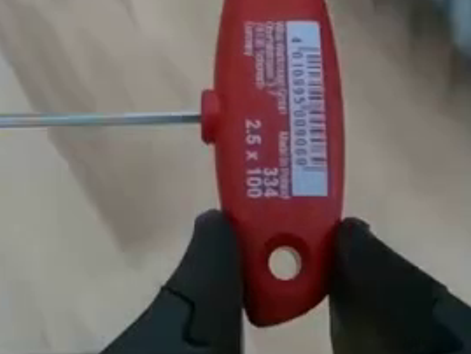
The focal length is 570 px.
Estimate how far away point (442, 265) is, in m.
0.233
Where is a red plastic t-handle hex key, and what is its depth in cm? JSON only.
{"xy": [279, 111], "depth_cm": 9.8}
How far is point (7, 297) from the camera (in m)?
0.172
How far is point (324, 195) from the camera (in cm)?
9.5
